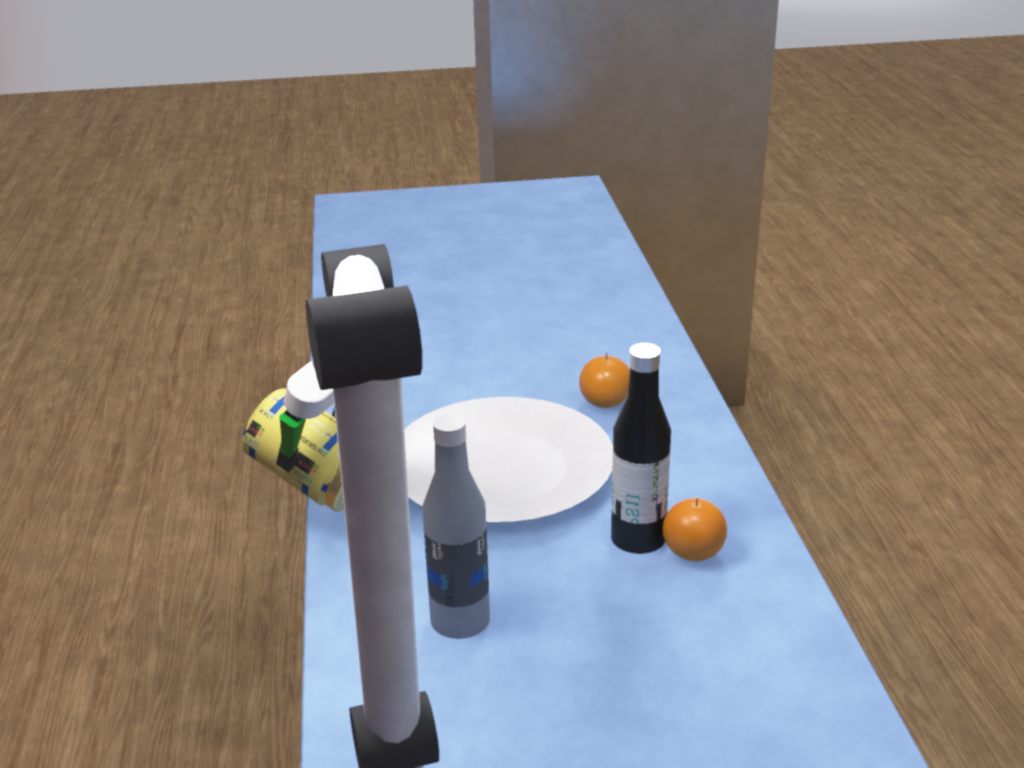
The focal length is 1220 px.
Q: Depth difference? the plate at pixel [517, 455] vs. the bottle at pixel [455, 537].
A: 0.33 meters
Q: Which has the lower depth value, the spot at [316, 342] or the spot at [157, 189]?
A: The spot at [316, 342]
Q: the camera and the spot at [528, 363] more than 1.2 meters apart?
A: Yes
